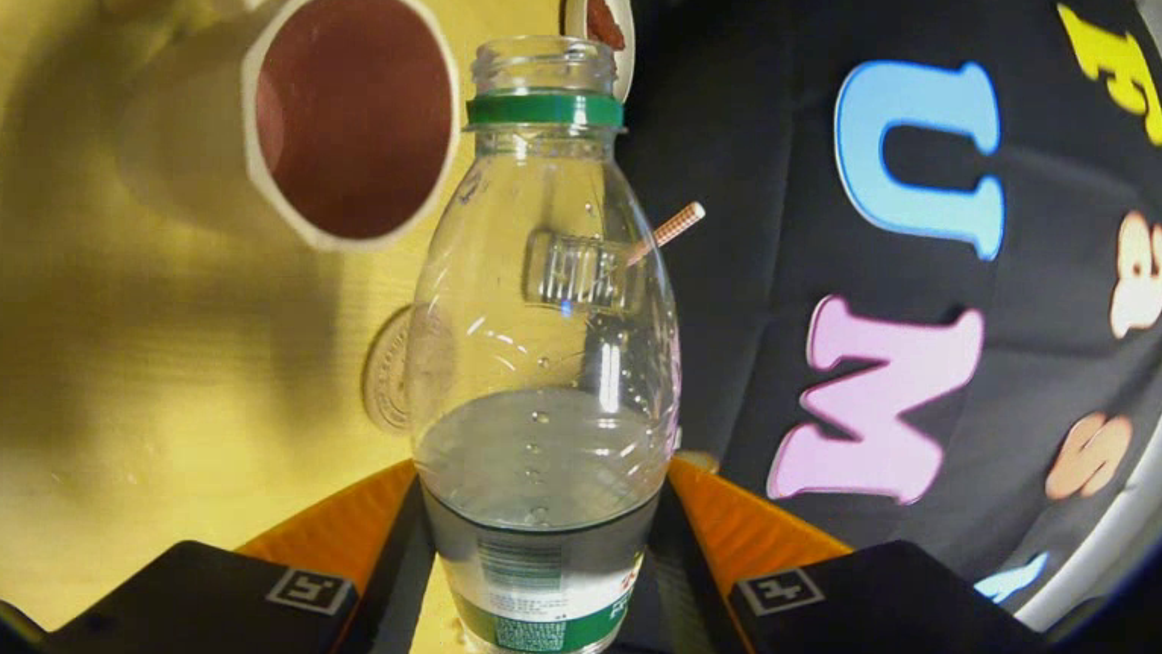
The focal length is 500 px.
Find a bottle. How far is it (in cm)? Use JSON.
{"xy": [540, 380], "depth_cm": 9.0}
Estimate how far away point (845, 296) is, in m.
0.591
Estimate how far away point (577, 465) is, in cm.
9.2
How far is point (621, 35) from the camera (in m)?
0.587
